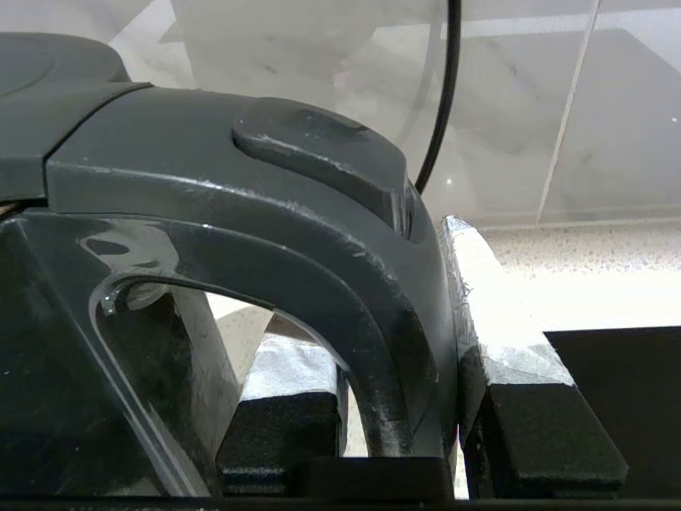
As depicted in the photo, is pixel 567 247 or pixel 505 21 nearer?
pixel 505 21

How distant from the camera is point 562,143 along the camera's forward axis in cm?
29.0

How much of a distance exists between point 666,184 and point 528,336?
0.295 m

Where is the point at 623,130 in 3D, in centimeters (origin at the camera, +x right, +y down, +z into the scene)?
(17.5, -7.8, 28.1)

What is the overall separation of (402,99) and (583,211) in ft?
0.521

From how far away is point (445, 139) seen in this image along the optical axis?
0.293m

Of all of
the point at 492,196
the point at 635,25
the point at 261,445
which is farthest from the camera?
the point at 492,196

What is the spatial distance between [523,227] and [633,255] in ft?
0.272

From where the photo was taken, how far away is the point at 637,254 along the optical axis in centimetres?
33.3

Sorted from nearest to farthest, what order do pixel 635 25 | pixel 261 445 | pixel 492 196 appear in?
pixel 261 445 → pixel 635 25 → pixel 492 196

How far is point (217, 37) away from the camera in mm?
256

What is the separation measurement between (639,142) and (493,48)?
0.388 feet

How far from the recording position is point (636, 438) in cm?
25.6

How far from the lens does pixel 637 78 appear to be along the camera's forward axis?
258mm

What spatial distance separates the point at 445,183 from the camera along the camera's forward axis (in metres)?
0.316

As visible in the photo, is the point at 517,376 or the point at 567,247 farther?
the point at 567,247

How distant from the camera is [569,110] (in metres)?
0.274

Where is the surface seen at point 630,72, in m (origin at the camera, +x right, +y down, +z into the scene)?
(0.164, -0.104, 0.256)

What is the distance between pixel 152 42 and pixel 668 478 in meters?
0.368

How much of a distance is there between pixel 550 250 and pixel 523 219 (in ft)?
0.106

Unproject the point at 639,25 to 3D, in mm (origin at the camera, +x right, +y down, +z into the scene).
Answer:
(158, -121, 239)

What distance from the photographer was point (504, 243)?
34.3 cm

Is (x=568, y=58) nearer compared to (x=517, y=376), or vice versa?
(x=517, y=376)
